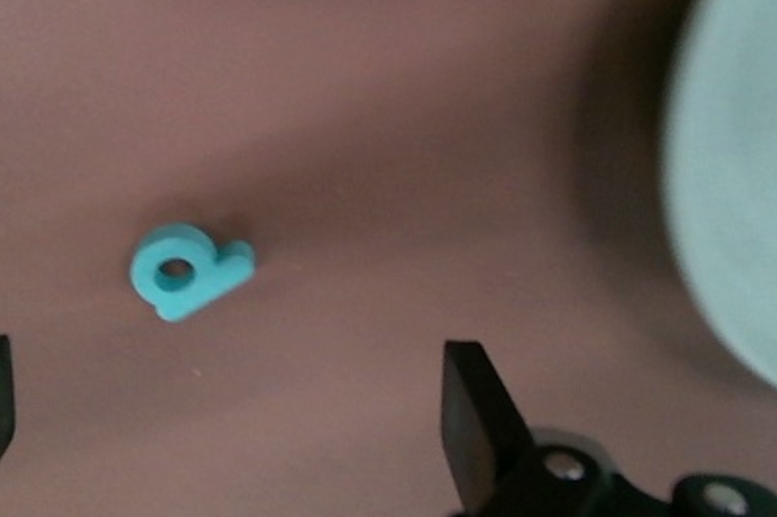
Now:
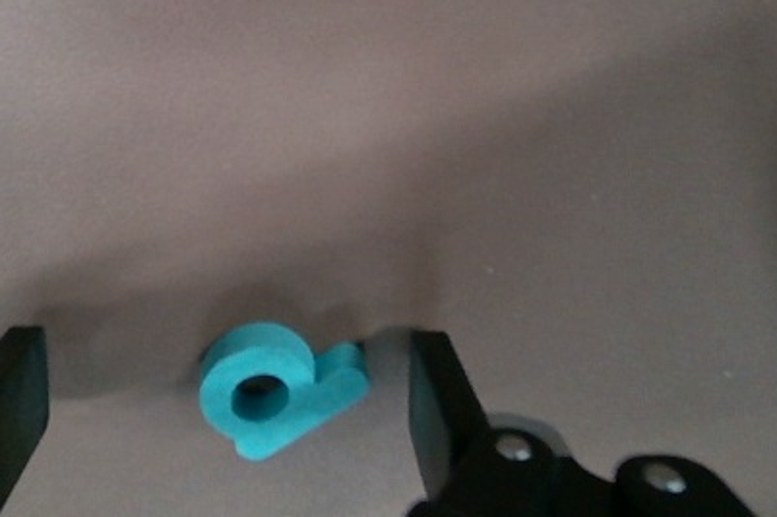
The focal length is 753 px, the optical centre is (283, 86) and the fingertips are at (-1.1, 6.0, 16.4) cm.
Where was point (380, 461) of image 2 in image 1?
[265, 328]
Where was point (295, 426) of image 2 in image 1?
[200, 297]
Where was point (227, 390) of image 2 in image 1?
[150, 269]
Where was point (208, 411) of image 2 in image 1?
[136, 283]
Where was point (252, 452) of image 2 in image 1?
[168, 315]
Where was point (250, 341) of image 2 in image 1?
[169, 235]
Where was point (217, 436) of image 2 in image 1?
[142, 302]
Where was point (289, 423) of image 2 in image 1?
[195, 294]
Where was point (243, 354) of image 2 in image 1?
[163, 244]
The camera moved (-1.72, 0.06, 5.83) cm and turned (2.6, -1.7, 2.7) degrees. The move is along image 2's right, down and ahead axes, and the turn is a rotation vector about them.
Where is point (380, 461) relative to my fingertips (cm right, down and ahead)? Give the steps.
In image 1: (265, 328)
Lens distortion: small
Without the rotation = (265, 328) rotated by (-2.6, 1.7, -2.7) degrees = (300, 366)
Disparity in y = 366 − 461 = -95 px
Pixels from centre = 366 − 86 = 280 px
Depth = (focal length × move down − pixels from centre × move ahead) / disparity = (753 × 0.06 − 280 × 5.83) / (-95) = (45.18 − 1632.4) / (-95) = -1587.22 / (-95) = 16.7 cm
Right of the camera = (x − centre x) × depth / focal length = (380 − 283) × 16.7 / 753 = 2.2 cm
Down from the camera = (y − centre y) × depth / focal length = (461 − 86) × 16.7 / 753 = 8.3 cm
Offset = (right, down, depth) − fingertips = (2.2, 8.3, 16.7) − (-1.1, 6.0, 16.4) = (3.3, 2.3, 0.3) cm
Between the fingers? no
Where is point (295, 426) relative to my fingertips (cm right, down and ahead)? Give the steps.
In image 1: (200, 297)
Lens distortion: small
Without the rotation = (200, 297) rotated by (-2.6, 1.7, -2.7) degrees = (232, 337)
Disparity in y = 337 − 426 = -89 px
Pixels from centre = 337 − 86 = 251 px
Depth = (focal length × move down − pixels from centre × move ahead) / disparity = (753 × 0.06 − 251 × 5.83) / (-89) = (45.18 − 1463.33) / (-89) = -1418.15 / (-89) = 15.9 cm
Right of the camera = (x − centre x) × depth / focal length = (295 − 283) × 15.9 / 753 = 0.3 cm
Down from the camera = (y − centre y) × depth / focal length = (426 − 86) × 15.9 / 753 = 7.2 cm
Offset = (right, down, depth) − fingertips = (0.3, 7.2, 15.9) − (-1.1, 6.0, 16.4) = (1.4, 1.2, -0.5) cm
Between the fingers? maybe
